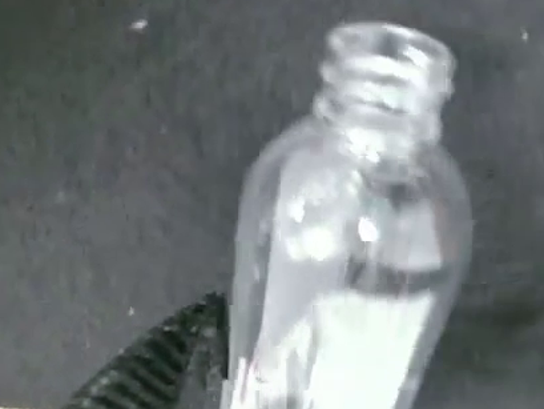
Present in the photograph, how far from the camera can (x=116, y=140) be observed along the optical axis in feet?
0.440

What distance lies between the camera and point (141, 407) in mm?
96

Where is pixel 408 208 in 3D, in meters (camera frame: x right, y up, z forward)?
(0.027, -0.001, 0.119)

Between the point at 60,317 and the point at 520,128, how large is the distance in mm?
126

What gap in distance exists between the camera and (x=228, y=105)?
12.6cm

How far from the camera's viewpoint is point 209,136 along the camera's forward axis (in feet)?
0.429

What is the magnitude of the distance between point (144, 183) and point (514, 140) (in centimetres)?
8.0

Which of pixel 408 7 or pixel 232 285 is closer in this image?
pixel 408 7

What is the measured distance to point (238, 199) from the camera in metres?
0.138

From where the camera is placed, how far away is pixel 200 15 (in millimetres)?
118

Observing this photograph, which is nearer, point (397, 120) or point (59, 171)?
point (397, 120)

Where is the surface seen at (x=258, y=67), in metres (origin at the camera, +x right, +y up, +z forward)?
(-0.003, 0.027, 0.121)

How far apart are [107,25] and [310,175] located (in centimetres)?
5.0

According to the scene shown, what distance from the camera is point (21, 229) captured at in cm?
15.1

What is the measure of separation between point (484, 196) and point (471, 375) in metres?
0.055

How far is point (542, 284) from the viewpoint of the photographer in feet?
0.462

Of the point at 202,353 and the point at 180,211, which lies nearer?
the point at 202,353
